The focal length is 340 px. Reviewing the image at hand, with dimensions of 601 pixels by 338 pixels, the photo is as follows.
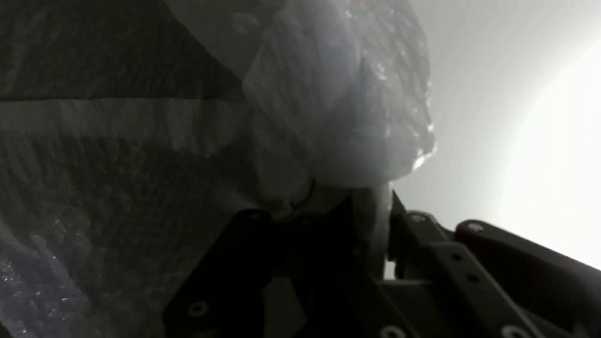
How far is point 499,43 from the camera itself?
0.377m

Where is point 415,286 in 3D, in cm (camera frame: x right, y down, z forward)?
(3.1, 3.2, 9.5)

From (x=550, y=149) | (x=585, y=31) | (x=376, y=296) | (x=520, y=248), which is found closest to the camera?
(x=376, y=296)

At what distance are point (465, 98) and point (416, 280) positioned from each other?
0.352 m

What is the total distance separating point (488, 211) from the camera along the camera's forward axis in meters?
0.459

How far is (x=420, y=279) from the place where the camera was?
0.351 ft

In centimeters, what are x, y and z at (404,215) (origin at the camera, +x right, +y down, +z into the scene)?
(3.9, 1.7, 13.2)

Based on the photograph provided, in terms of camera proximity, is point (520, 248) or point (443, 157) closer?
point (520, 248)

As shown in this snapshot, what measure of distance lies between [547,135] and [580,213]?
0.409ft

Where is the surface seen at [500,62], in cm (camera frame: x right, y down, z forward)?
(22.1, -12.1, 38.5)

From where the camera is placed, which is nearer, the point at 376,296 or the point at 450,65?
the point at 376,296

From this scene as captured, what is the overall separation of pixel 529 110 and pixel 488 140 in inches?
2.15

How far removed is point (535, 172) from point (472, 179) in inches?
2.99

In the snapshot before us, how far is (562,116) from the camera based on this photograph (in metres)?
0.403

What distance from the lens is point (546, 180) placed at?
1.432 ft

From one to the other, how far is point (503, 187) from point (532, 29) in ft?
0.620

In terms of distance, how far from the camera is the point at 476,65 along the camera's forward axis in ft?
1.273

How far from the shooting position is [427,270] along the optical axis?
100 millimetres

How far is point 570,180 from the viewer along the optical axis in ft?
1.422

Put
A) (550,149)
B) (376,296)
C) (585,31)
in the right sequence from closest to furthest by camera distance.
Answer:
(376,296)
(585,31)
(550,149)

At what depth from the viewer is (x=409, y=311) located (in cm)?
7.5

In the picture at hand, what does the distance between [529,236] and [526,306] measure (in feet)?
1.443
